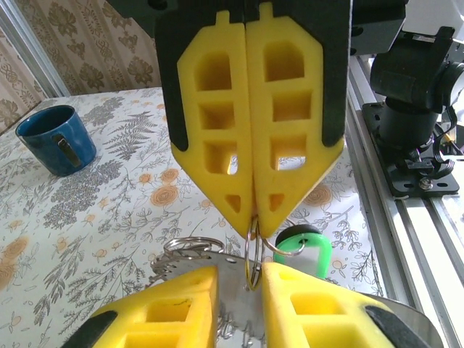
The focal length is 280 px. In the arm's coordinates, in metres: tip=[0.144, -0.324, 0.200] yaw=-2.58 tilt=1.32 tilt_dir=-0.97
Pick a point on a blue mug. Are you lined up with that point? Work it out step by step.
Blue mug: pixel (54, 133)
Spot straight below the gripper: (239, 277)
Offset right in the image ≈ -0.285 m
Offset up in the image ≈ 0.301 m
Image right, in the arm's axes = (cos(yaw), sin(yaw)) = (cos(-2.58), sin(-2.58)) = (-0.846, -0.533)
Image up, in the arm's axes = (-sin(yaw), cos(yaw)) = (0.533, -0.846)
Move = offset right * image right + offset up * image up = -0.285 * (-0.846, -0.533) + 0.301 * (0.533, -0.846) = (0.402, -0.103) m
Goal = tip + move = (0.144, -0.324) + (0.402, -0.103) = (0.546, -0.427) m
Distance to move = sqrt(0.402^2 + (-0.103)^2) = 0.415 m
Lined up (within 0.02 m)? 0.415 >= 0.02, so no
